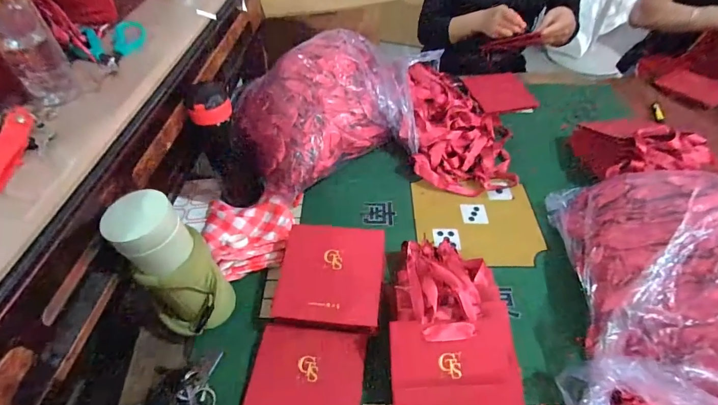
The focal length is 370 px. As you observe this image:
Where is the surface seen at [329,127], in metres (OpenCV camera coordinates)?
(-0.050, -0.127, 0.639)

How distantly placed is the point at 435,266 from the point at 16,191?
0.459 meters

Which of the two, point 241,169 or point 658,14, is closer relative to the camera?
point 241,169

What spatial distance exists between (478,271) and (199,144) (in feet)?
1.537

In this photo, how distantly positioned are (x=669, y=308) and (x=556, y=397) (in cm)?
16.7

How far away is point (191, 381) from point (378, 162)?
501mm

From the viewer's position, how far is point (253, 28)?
80.1 centimetres

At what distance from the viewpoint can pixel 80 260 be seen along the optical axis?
0.363 m

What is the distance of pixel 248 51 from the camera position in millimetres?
801

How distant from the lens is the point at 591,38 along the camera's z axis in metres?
1.849

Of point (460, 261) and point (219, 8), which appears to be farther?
point (219, 8)

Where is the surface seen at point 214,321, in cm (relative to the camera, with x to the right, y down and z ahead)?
(-20.1, 16.5, 52.1)

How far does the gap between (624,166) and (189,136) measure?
2.387 feet

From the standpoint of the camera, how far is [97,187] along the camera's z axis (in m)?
0.387

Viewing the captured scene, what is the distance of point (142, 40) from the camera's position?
1.764ft

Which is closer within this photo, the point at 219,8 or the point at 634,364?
the point at 634,364

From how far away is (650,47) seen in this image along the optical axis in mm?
1110

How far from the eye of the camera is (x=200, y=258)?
17.78 inches

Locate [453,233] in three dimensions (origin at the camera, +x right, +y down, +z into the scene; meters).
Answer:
(0.162, 0.054, 0.641)

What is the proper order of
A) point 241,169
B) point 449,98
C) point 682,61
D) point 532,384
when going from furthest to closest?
point 682,61, point 449,98, point 241,169, point 532,384

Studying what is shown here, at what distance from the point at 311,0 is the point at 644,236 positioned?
92.2cm

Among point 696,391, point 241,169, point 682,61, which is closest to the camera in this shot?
point 696,391

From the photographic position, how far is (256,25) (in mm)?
814
